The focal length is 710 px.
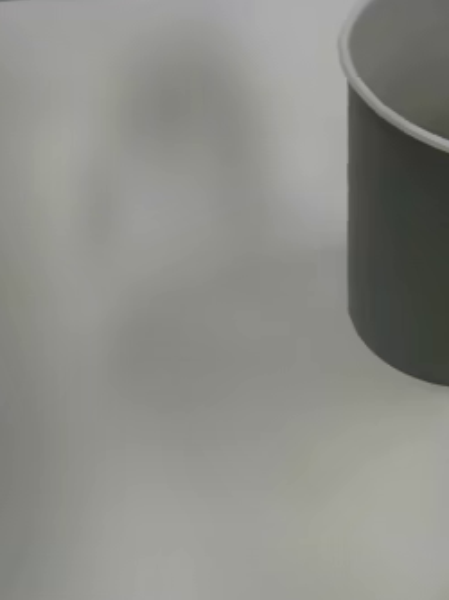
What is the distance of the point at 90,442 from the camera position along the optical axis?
1.662ft

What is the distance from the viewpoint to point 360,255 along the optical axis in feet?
1.620

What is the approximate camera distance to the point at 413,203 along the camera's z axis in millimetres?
395

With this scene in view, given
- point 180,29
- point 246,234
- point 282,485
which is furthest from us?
point 180,29

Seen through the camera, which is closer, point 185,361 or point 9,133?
point 185,361

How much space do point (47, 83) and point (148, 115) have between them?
135mm

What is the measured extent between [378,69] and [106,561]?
14.60 inches

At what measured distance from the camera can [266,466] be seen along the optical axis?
1.612 feet

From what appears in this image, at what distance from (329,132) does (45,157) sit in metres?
0.289

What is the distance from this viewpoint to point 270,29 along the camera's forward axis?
855mm

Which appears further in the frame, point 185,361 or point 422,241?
point 185,361

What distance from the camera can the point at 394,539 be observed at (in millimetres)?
454

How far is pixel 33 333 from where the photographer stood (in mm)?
572

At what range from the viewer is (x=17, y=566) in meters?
0.450

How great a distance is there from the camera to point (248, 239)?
632mm

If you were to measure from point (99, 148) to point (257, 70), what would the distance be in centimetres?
21.0

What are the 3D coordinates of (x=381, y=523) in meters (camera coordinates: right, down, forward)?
(0.103, 0.147, 0.462)

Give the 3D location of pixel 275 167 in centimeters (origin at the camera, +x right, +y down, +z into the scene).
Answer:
(5.0, -12.8, 69.2)

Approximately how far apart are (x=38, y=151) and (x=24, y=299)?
0.196 metres

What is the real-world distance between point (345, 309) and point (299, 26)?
17.35 inches

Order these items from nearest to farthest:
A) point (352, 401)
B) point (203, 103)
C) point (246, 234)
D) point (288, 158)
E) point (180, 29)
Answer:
1. point (352, 401)
2. point (246, 234)
3. point (288, 158)
4. point (203, 103)
5. point (180, 29)

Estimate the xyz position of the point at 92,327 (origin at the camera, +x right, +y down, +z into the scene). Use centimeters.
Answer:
(-10.7, 2.3, 57.4)

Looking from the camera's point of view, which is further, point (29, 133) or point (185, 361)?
point (29, 133)
